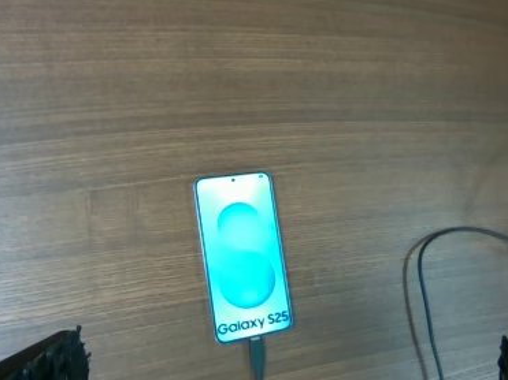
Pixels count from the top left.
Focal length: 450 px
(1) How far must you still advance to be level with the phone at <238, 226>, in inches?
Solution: 10.9 in
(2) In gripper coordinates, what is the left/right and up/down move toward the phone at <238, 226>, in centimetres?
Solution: 5.7 cm to the left, then 12.4 cm down
